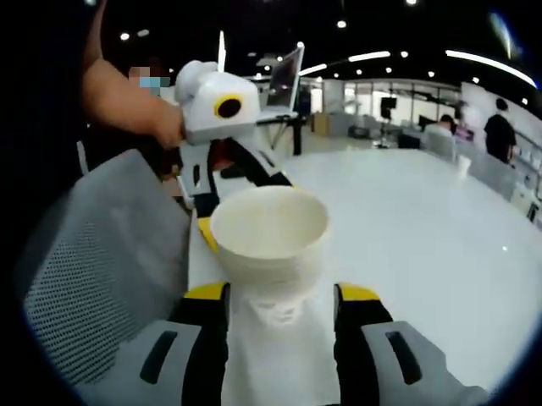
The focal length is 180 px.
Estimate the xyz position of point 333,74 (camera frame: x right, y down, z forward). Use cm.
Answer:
(174.5, -432.5, 455.3)

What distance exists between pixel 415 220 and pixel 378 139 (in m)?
5.55

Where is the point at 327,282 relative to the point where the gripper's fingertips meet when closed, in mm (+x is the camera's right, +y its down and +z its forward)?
(41, 31, 55)

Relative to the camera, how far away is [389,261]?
196 mm

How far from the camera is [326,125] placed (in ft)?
15.72

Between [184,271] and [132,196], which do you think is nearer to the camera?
[132,196]

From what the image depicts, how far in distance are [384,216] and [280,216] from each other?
25.1 cm

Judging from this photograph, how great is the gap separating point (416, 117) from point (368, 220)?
5.86m

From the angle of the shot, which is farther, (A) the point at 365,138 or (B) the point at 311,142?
(A) the point at 365,138

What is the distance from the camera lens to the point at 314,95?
4977 millimetres

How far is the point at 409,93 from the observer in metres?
3.54

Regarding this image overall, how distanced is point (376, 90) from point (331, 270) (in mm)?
6137

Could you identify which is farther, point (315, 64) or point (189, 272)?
point (315, 64)

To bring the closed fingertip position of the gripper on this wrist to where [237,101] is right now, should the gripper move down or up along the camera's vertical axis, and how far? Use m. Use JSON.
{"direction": "up", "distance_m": 0.144}

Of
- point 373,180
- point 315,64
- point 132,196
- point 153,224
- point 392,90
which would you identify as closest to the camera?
point 132,196

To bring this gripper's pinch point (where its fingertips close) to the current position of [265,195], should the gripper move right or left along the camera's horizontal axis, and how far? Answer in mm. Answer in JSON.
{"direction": "left", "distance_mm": 21}

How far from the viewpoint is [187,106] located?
127 millimetres

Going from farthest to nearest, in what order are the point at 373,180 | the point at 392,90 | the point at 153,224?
the point at 392,90 → the point at 373,180 → the point at 153,224

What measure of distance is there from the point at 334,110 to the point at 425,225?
5898 millimetres

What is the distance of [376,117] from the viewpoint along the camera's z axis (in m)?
4.56

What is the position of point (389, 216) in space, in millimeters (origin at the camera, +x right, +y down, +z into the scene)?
(198, 21, 281)

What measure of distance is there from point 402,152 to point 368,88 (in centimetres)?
533.0

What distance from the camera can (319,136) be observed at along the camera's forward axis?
5.10 meters

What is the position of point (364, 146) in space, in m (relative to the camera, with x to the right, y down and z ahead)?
(2.198, -1.533, 4.143)

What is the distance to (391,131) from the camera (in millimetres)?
4298

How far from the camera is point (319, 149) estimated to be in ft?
12.52

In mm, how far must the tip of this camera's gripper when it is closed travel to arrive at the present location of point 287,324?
57
